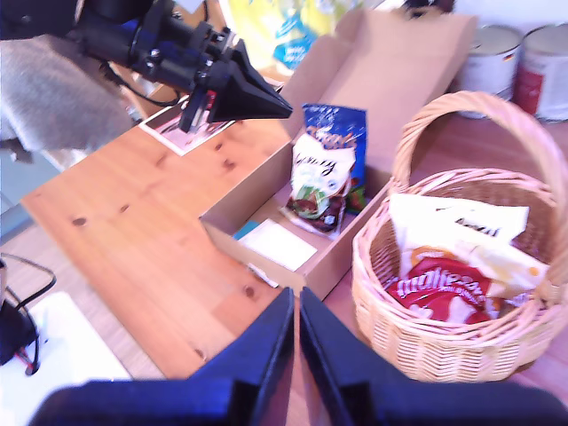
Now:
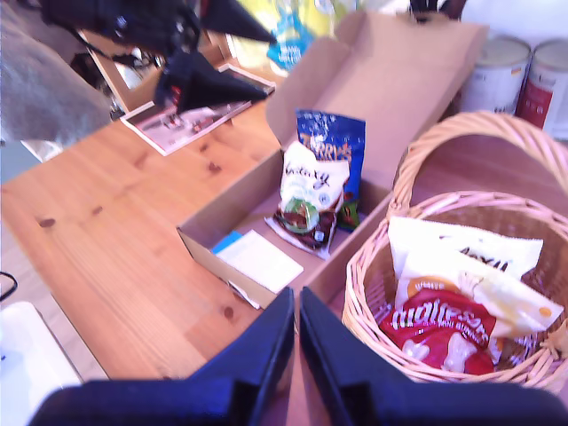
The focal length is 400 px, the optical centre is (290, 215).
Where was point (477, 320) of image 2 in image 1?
[475, 283]
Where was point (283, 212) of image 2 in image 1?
[295, 200]
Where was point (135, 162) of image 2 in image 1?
[155, 163]
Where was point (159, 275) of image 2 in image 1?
[184, 263]
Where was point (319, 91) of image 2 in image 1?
[324, 87]
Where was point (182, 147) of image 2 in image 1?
[197, 147]
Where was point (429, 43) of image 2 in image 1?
[425, 35]
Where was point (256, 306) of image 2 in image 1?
[275, 285]
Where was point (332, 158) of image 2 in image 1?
[338, 146]
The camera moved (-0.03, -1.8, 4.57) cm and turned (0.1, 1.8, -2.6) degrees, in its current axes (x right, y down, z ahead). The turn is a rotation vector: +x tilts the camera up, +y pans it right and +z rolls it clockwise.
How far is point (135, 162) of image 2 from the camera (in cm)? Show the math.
Match in image 1: (155, 163)
Lens distortion: small
Corrected for the turn = (155, 163) rotated by (-0.1, -1.8, 2.6) degrees = (143, 157)
Disparity in x = 143 − 135 = 8 px, too small to triangulate
Depth ≈ 77.2 cm
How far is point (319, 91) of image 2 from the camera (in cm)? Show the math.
Match in image 1: (324, 87)
Lens distortion: small
Corrected for the turn = (324, 87) rotated by (-0.1, -1.8, 2.6) degrees = (317, 89)
Disparity in x = 317 − 319 = -2 px, too small to triangulate
Depth ≈ 63.0 cm
